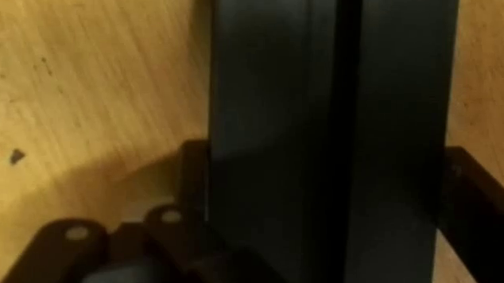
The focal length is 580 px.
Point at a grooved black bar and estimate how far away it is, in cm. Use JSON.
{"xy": [409, 1], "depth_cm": 14.6}
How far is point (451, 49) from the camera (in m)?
0.149
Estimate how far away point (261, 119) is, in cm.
14.8
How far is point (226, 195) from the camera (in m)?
0.150
